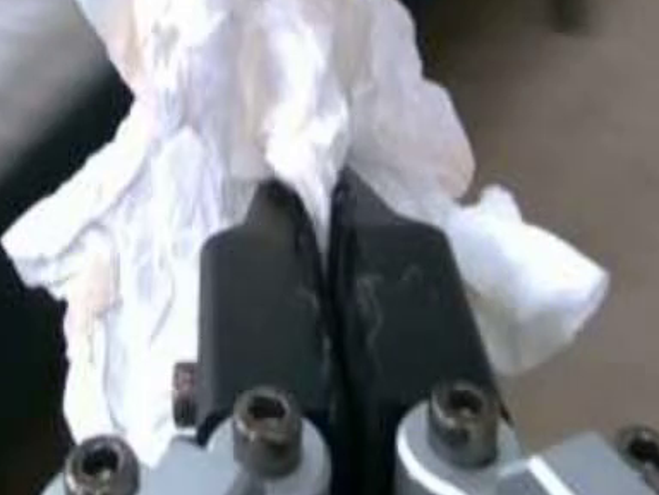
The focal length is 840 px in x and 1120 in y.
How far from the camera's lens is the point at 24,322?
670 mm

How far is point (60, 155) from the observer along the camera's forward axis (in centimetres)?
64.1

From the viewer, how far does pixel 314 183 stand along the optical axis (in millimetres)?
128

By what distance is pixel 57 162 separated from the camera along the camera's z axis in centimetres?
64.2

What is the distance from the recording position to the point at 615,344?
0.721m

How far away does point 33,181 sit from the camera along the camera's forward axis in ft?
2.072

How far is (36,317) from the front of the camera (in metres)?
0.673

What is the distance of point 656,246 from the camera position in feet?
2.499
